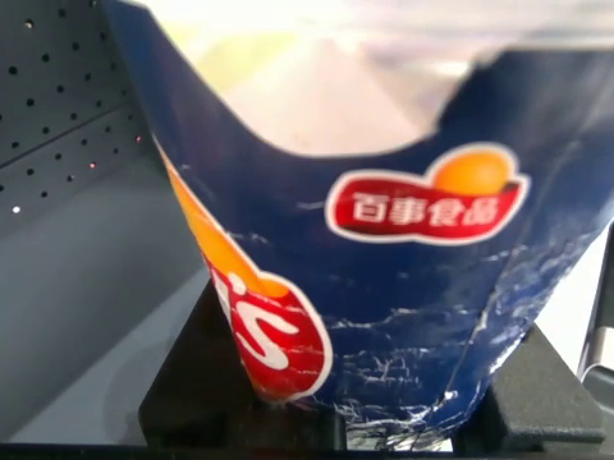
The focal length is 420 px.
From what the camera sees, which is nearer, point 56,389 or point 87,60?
point 56,389

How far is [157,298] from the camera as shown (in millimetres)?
302

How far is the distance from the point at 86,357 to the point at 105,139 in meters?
0.20

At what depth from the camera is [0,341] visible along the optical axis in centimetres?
27.0

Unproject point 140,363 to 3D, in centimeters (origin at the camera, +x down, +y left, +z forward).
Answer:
(8.5, 10.6, 26.6)

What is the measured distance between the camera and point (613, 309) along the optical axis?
1.310 ft

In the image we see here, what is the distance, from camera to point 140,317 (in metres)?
0.29

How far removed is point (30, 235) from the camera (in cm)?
33.4

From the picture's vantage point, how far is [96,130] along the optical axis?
1.204ft

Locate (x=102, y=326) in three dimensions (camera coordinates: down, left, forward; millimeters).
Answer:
(65, 138, 284)

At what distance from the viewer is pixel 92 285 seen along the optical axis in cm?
30.6

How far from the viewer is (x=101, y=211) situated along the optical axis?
36.0 centimetres

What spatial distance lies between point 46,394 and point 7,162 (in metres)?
0.18

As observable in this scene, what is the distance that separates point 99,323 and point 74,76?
19.5cm

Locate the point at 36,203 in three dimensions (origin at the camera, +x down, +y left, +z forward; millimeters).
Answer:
(-21, 221, 344)

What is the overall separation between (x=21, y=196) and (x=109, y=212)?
2.55 inches

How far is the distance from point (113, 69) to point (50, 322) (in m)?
0.21

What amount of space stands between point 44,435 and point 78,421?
0.059 feet

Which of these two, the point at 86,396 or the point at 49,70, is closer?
the point at 86,396

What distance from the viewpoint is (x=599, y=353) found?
1.207 feet

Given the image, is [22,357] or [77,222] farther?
[77,222]
